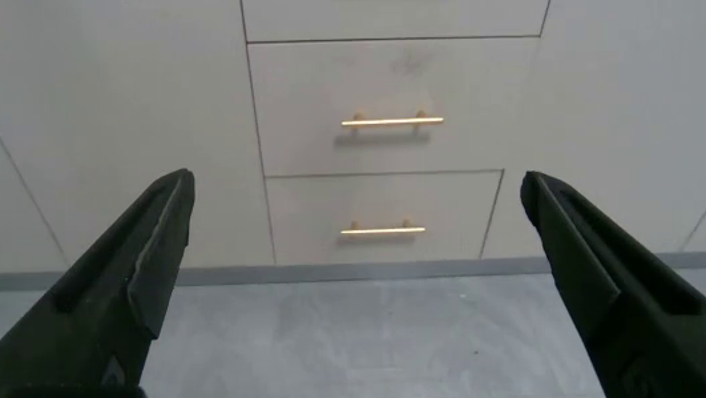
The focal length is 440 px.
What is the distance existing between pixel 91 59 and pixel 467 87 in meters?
0.539

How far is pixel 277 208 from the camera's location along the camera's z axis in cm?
78.4

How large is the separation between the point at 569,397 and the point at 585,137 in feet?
1.408

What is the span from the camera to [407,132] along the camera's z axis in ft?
2.280

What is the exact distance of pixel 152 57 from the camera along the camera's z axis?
58.8 centimetres

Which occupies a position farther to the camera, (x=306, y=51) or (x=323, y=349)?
(x=323, y=349)

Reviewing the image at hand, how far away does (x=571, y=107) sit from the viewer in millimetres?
698

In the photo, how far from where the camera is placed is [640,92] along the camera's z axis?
0.692 m

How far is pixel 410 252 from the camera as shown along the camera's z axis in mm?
895

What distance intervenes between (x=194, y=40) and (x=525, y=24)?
0.451m

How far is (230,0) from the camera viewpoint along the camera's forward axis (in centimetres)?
54.7

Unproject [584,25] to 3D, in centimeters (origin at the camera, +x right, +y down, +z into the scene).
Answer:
(31.8, -23.9, 61.2)

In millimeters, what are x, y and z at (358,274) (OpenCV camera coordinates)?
(10, 157, 912)

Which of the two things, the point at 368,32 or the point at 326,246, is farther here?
the point at 326,246

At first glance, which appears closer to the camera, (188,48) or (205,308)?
(188,48)

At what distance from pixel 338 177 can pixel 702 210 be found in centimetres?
73.1

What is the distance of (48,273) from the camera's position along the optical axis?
866 mm
